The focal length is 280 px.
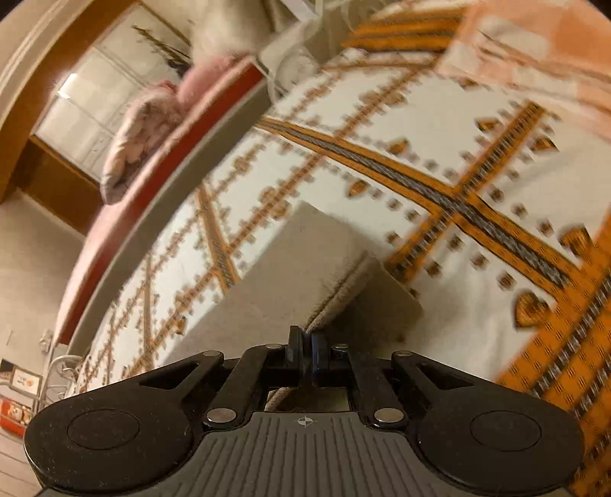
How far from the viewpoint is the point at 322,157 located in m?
0.331

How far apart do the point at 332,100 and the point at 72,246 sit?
14.025 ft

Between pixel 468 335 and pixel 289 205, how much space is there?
23.7 centimetres

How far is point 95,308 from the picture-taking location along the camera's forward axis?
1.027 metres

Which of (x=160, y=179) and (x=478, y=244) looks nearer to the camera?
(x=478, y=244)

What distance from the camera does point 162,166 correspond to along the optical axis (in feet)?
3.054

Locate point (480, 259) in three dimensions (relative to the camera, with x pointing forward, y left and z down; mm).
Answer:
(166, -117, -5)

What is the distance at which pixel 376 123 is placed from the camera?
0.993ft

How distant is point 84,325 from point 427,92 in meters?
1.509

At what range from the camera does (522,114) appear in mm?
184

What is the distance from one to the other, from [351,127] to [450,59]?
0.574ft

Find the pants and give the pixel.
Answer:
(294,275)

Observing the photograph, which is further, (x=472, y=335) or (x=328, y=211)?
(x=328, y=211)

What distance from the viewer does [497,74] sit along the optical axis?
211 millimetres

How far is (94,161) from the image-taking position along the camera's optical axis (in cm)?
266.4

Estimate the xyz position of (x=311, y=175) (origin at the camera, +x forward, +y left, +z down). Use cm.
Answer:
(32.7, -0.6, -10.8)

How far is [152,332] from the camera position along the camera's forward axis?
0.387 metres

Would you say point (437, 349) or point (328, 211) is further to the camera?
point (328, 211)
